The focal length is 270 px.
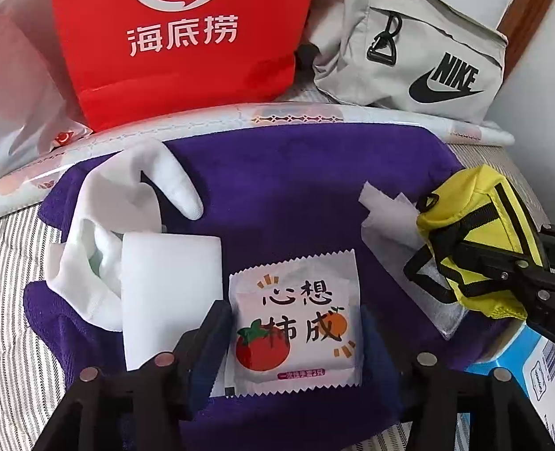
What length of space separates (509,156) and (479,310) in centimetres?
40.2

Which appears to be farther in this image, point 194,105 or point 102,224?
point 194,105

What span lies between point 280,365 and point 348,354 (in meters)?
0.028

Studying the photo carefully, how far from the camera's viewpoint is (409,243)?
0.601ft

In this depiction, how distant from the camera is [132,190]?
14.0cm

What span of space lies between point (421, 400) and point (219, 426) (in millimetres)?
111

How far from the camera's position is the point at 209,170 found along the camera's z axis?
196 millimetres

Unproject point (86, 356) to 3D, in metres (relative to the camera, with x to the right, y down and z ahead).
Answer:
(-0.104, 0.068, 0.106)

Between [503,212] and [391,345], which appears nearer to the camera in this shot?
[391,345]

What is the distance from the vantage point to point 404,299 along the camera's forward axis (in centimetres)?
17.0

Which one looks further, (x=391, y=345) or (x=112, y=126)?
(x=112, y=126)

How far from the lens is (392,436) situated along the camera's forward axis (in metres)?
0.126

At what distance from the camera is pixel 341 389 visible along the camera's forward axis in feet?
0.440

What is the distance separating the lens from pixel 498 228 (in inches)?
4.72

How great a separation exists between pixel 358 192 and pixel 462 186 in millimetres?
97

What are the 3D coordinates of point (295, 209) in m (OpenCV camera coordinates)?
(0.014, -0.012, 0.203)

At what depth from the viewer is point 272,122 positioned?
207mm
